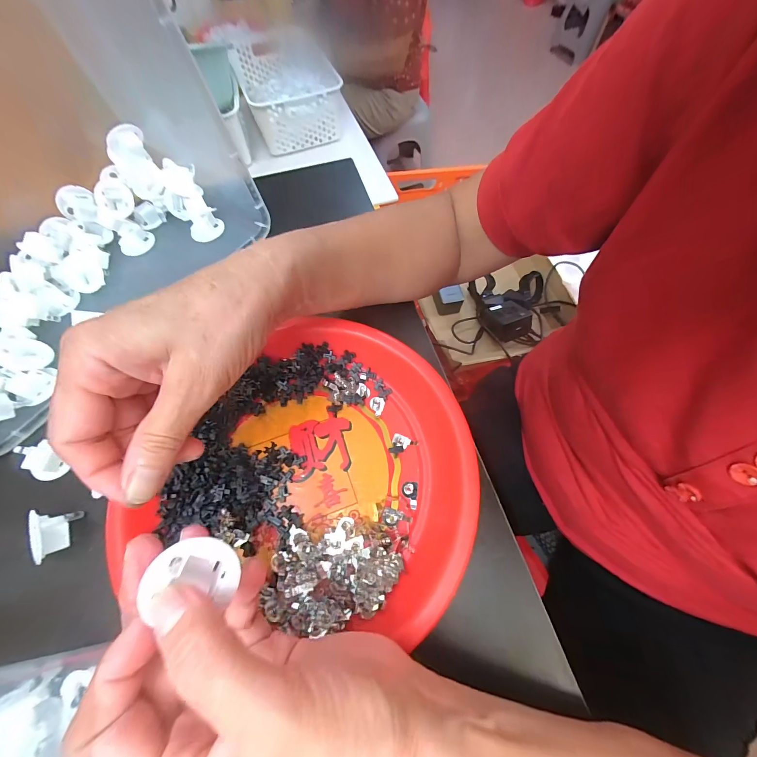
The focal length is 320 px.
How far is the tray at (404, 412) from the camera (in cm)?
22.3
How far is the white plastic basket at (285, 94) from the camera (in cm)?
81.1
